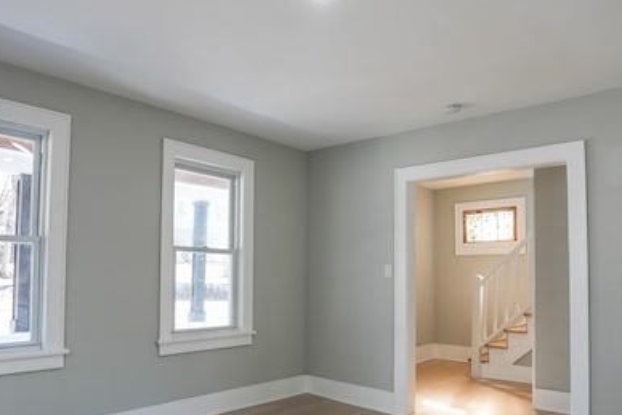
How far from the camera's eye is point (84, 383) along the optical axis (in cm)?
332

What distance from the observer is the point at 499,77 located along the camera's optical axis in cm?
361

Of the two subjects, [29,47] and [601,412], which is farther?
[601,412]

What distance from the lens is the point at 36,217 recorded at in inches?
128

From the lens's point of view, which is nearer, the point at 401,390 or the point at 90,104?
the point at 90,104

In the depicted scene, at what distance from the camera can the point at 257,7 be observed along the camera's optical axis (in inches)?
104

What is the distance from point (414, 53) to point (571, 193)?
1.66m

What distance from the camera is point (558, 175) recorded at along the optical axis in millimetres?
5285

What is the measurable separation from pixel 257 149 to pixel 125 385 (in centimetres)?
254

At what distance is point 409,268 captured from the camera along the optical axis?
469 centimetres

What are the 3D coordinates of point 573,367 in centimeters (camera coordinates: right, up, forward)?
(188, -117, 370)

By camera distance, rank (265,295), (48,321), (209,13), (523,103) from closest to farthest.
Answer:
(209,13)
(48,321)
(523,103)
(265,295)

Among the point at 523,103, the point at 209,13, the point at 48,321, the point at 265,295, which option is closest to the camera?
the point at 209,13

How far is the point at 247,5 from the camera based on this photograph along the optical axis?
262cm

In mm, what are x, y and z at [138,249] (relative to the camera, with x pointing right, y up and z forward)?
(-1368, -332, 3782)

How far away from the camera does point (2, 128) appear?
124 inches

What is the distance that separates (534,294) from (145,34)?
14.4ft

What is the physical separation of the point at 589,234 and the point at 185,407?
3382 millimetres

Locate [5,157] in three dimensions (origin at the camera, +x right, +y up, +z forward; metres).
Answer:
(-2.05, 0.33, 3.18)

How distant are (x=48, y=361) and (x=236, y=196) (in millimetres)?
2294

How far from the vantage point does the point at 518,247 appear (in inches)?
258

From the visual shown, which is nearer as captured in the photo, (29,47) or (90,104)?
(29,47)

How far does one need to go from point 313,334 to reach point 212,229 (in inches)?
64.6
